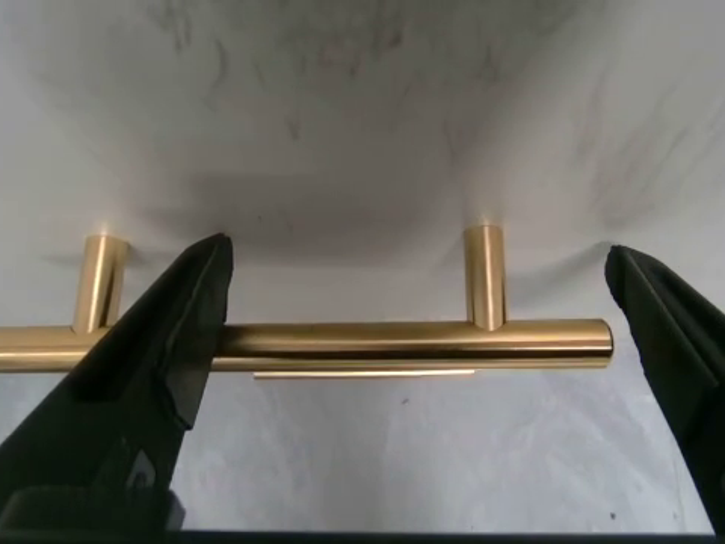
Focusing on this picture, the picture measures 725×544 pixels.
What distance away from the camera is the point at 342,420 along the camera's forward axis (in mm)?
488

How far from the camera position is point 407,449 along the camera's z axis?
18.74 inches

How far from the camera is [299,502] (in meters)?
0.472

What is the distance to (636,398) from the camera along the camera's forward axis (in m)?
0.476

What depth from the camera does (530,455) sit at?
468 mm

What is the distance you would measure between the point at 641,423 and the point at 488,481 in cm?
16.2

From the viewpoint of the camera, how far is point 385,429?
19.01 inches

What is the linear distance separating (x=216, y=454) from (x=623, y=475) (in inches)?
15.50

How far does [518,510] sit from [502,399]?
0.333 feet

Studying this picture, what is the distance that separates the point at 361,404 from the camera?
19.32 inches

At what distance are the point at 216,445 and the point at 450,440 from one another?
22.9 cm

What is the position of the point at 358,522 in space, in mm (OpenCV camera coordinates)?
(-3, 234, 462)

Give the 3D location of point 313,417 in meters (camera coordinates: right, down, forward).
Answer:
(-0.048, 0.144, 0.491)

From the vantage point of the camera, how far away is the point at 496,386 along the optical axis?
0.487 meters

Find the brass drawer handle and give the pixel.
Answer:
(358, 343)
